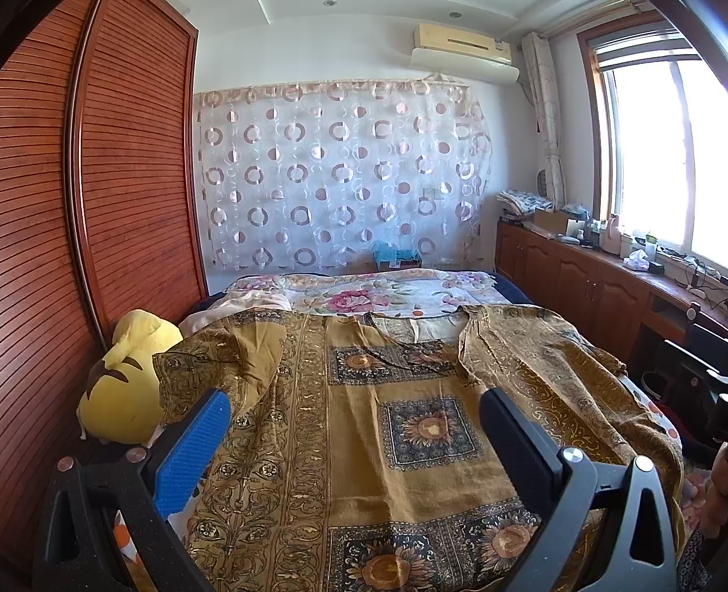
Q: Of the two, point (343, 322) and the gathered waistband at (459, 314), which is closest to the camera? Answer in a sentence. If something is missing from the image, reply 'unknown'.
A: unknown
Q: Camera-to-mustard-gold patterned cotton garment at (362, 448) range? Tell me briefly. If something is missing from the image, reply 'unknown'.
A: Around 266 millimeters.
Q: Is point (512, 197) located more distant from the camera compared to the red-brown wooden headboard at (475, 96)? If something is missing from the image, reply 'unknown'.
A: unknown
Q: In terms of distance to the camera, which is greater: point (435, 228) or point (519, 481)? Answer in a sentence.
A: Point (435, 228) is the farther one.
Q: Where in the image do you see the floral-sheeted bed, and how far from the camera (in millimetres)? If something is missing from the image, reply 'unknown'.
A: (376, 289), 1389 millimeters
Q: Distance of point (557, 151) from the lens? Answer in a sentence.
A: The camera is 1690 millimeters from point (557, 151).
